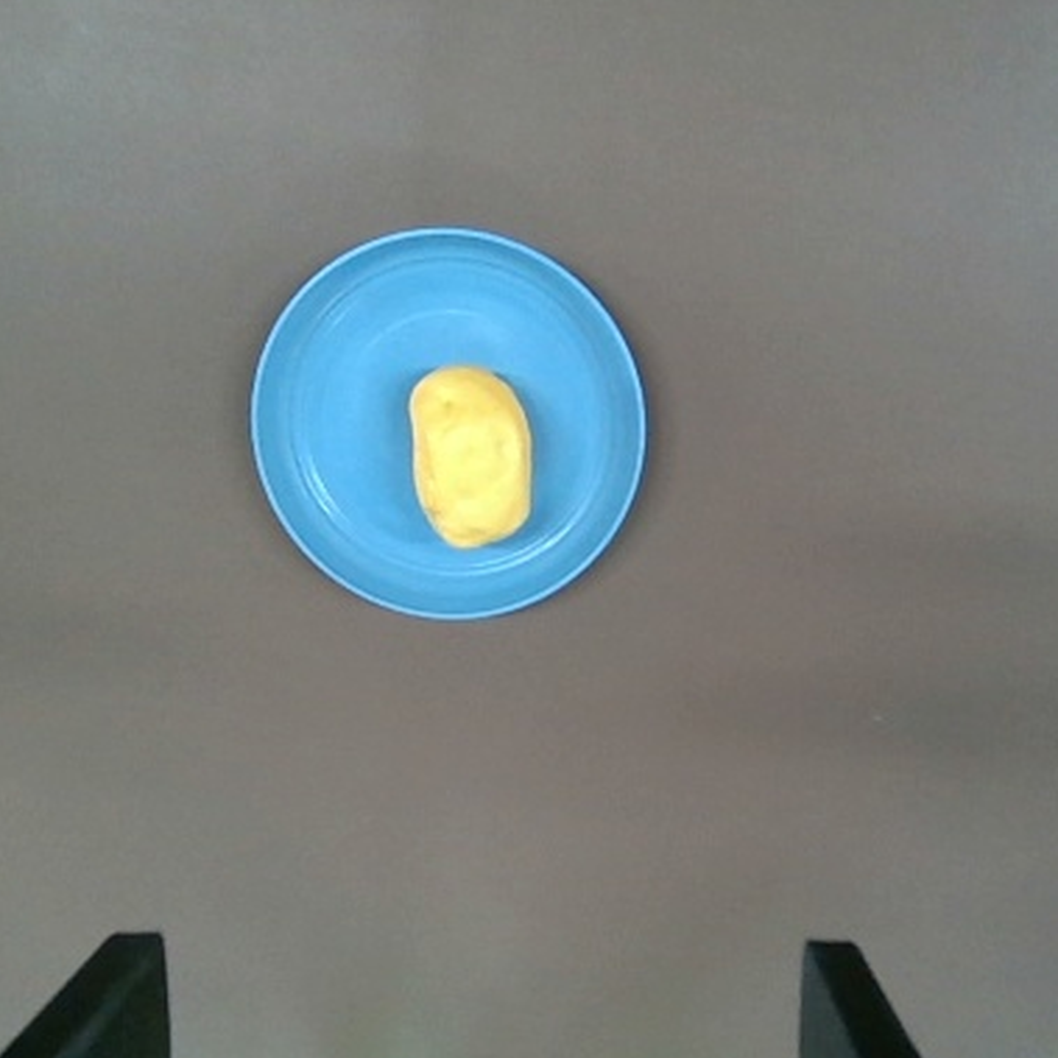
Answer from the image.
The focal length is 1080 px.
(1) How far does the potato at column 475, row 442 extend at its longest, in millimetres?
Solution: roughly 88 millimetres
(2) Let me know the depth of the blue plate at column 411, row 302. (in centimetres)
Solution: roughly 54.5 centimetres
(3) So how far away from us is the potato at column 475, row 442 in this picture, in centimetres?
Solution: roughly 52.3 centimetres
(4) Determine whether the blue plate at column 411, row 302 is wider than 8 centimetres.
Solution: yes
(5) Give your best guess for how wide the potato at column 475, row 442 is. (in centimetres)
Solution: roughly 5.7 centimetres
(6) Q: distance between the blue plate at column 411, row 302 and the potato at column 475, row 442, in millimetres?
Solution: roughly 84 millimetres
